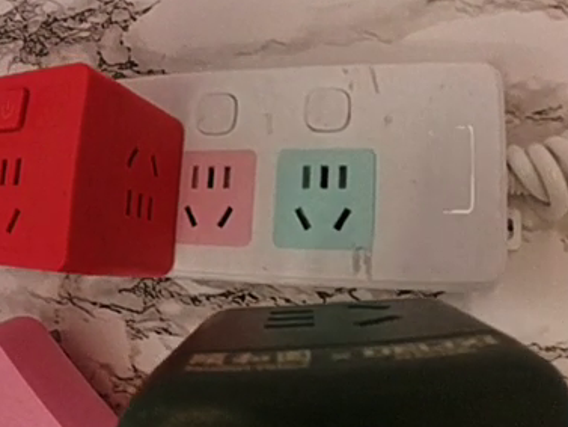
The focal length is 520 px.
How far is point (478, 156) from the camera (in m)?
0.167
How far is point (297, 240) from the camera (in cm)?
17.4
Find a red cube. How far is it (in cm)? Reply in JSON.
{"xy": [64, 186], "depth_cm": 12.7}
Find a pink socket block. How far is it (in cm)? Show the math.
Location: (217, 180)
Endpoints: (214, 245), (218, 152)
Size in the image = sqrt((218 - 214)**2 + (245 - 152)**2) = 93 px
Actual size ~ 3.3 cm
Depth = focal length * actual size / size in the image = 520 * 3.3 / 93 = 18.5 cm
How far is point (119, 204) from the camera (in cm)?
14.8
